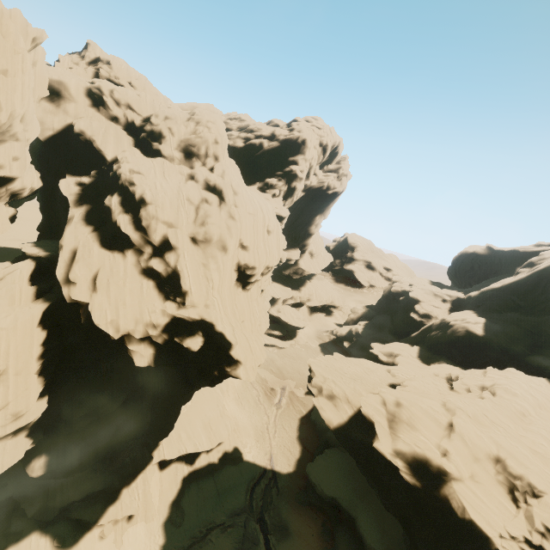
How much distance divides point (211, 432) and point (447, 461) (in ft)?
95.1

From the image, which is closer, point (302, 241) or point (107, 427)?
point (107, 427)

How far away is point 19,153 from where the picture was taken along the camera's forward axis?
26.6 meters

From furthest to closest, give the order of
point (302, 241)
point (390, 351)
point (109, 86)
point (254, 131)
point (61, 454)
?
1. point (302, 241)
2. point (254, 131)
3. point (390, 351)
4. point (109, 86)
5. point (61, 454)

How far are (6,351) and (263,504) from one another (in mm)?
33062

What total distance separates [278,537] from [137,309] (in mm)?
30476

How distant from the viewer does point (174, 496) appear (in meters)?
31.7

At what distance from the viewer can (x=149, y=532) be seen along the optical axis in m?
28.5

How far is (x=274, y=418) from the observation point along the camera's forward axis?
47031mm

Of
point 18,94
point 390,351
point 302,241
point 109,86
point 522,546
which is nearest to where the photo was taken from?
point 522,546

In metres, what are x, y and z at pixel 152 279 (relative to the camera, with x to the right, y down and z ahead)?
(-13.03, 0.50, 29.27)

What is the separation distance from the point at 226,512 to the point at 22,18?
177ft

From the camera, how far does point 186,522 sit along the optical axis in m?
30.4

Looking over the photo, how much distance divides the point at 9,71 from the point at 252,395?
163 ft

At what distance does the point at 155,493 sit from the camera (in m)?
31.3

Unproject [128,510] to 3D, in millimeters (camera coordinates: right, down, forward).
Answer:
(-14935, 23958, 28031)

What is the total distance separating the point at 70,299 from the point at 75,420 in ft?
36.4

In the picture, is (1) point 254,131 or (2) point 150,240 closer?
(2) point 150,240

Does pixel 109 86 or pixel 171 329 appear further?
pixel 109 86

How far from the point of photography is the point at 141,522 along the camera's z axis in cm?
2867

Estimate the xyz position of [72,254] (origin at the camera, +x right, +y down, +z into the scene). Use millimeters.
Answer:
(-20296, -2025, 27578)

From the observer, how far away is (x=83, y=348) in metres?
26.3

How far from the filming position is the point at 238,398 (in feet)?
159
